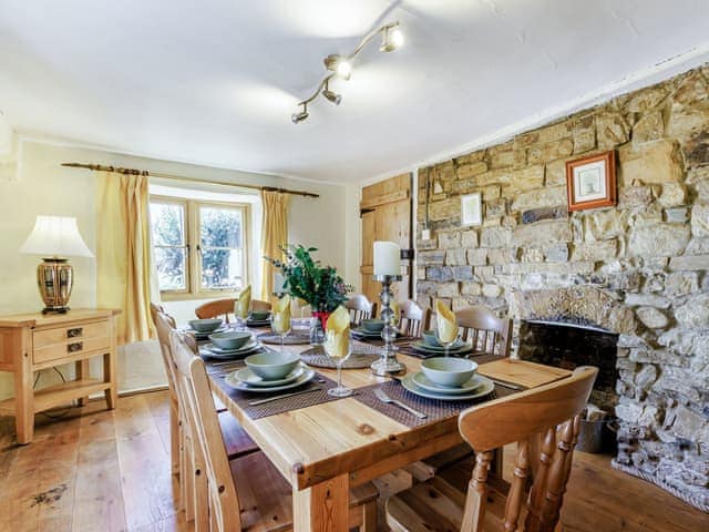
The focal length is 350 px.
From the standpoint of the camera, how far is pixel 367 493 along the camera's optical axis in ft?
3.65

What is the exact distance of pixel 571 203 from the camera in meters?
2.22

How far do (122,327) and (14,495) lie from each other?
1461 millimetres

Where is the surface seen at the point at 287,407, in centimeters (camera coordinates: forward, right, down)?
(100, -19, 41)

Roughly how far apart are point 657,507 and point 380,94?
257 cm

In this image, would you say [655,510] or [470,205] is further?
[470,205]

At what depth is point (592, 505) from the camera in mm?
1676

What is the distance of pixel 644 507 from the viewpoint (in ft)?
5.44

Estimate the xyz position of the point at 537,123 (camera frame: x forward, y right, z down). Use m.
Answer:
(2.43, 1.28, -0.99)

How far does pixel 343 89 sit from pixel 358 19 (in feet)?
1.96

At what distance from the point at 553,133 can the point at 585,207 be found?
0.57 metres

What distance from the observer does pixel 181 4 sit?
54.1 inches

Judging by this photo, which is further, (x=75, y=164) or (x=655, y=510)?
(x=75, y=164)

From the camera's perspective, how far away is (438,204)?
3.27 m

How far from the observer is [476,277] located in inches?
113

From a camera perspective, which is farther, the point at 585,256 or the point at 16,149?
the point at 16,149

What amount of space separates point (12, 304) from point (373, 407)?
10.6ft

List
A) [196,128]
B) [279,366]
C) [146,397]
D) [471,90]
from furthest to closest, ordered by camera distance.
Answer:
1. [146,397]
2. [196,128]
3. [471,90]
4. [279,366]

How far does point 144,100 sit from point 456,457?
2.58 metres

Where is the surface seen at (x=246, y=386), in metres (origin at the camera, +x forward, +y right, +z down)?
(1.11, -0.35, 0.38)

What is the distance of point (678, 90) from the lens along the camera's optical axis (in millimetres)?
1779

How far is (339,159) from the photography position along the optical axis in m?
3.39

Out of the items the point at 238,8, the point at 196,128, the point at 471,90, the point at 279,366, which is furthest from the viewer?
the point at 196,128
